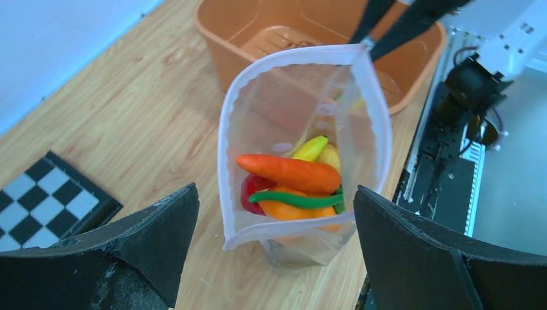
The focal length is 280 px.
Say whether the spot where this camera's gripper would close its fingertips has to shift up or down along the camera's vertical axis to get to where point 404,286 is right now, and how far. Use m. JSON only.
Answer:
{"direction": "down", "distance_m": 0.025}

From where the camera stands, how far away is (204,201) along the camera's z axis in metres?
0.476

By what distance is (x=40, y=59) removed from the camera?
0.556 m

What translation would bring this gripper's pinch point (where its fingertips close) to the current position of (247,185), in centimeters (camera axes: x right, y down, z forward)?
(-3.0, 1.1, 13.4)

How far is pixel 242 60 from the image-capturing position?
415mm

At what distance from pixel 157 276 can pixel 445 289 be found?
9.0 centimetres

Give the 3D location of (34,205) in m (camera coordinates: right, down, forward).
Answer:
(-0.378, 0.074, 0.426)

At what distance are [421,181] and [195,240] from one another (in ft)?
1.338

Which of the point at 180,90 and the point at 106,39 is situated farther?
the point at 106,39

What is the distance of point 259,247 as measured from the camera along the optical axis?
44.2 centimetres

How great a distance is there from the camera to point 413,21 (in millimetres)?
183

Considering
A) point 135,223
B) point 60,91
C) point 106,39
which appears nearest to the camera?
point 135,223

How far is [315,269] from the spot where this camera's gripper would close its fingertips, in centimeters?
32.5

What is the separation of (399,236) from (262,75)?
0.154 metres

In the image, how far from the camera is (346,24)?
23.03 inches

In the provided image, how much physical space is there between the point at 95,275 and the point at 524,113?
777mm

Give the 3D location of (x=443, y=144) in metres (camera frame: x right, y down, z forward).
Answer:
(0.316, -0.024, 0.531)

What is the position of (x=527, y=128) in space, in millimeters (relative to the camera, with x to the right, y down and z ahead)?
(512, -59, 566)

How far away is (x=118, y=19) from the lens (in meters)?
0.670

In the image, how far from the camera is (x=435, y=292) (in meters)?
0.074

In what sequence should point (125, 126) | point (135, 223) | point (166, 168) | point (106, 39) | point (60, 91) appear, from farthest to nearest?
point (106, 39) > point (60, 91) > point (125, 126) > point (166, 168) > point (135, 223)

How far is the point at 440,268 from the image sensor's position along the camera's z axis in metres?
0.072

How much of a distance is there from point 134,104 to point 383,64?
525 mm

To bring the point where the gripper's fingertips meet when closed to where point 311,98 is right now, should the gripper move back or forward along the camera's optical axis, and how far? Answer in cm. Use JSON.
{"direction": "forward", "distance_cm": 8.4}

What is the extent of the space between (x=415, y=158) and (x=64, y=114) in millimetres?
699

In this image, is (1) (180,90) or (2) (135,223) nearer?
(2) (135,223)
